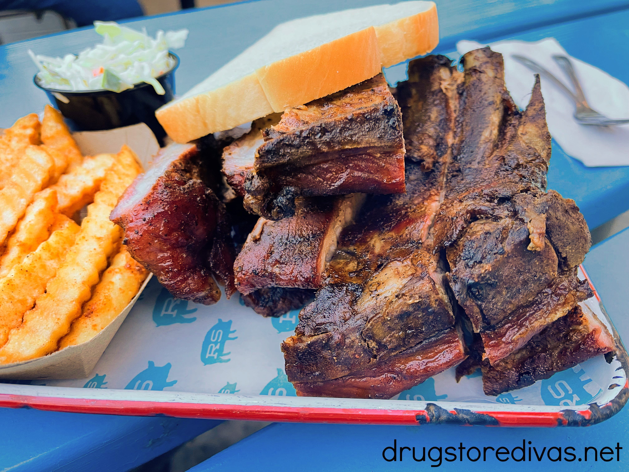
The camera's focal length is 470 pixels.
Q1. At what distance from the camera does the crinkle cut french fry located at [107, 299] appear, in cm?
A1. 18.2 cm

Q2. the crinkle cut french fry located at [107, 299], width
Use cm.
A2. 1.4 cm

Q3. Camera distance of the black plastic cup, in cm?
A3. 24.6 cm

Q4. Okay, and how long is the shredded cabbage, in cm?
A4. 8.1 cm

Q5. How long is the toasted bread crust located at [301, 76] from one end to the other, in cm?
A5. 12.2 cm

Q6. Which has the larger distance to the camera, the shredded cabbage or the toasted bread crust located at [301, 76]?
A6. the shredded cabbage

